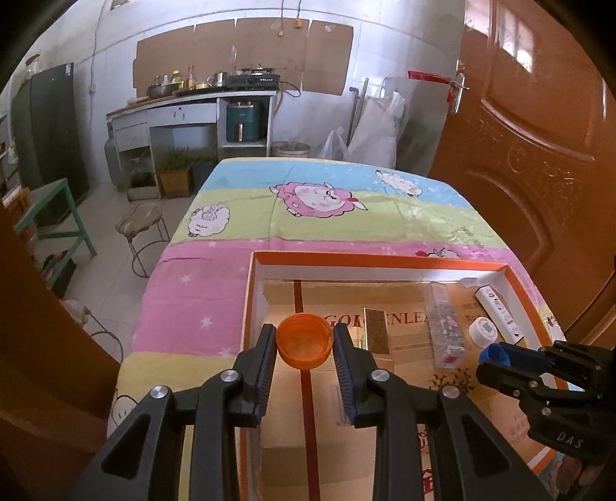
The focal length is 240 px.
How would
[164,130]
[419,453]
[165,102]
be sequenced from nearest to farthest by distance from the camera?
[419,453]
[165,102]
[164,130]

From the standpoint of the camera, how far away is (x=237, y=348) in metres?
0.156

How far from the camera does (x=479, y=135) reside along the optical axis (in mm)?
556

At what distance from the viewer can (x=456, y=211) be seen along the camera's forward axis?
0.378 m

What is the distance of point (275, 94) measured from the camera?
42.65 inches

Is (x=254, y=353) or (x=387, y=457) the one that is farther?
(x=254, y=353)

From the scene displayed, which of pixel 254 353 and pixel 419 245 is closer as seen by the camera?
pixel 254 353

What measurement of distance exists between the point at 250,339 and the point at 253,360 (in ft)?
0.187

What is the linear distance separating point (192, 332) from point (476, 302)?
0.913 feet

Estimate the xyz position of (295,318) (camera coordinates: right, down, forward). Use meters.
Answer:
(-0.006, 0.026, 0.123)

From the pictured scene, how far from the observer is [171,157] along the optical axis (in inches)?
57.12

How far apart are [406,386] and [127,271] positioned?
1.351 m

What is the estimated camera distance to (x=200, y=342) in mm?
153

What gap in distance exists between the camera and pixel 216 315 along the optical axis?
17.2 cm

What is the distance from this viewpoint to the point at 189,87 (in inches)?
49.31

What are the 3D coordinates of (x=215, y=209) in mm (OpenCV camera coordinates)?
(-116, -78, 282)

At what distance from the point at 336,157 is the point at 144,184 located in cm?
145.0
